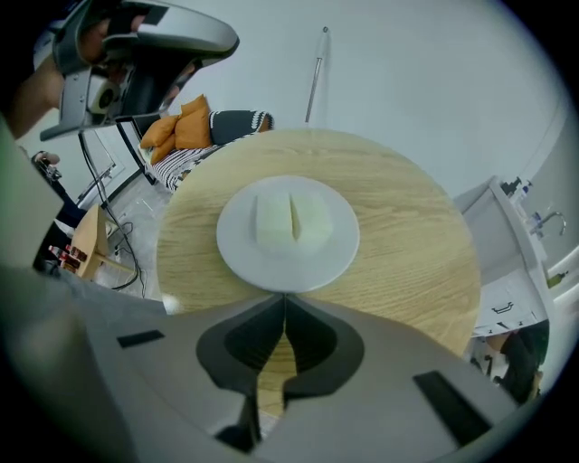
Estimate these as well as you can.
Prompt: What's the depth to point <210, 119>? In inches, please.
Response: 36.1

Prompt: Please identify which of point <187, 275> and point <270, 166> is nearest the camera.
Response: point <187, 275>

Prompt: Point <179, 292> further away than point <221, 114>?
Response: No.

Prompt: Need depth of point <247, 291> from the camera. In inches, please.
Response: 4.4

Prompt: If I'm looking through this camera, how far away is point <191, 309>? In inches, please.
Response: 3.9

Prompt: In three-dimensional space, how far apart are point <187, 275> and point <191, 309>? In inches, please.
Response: 1.4

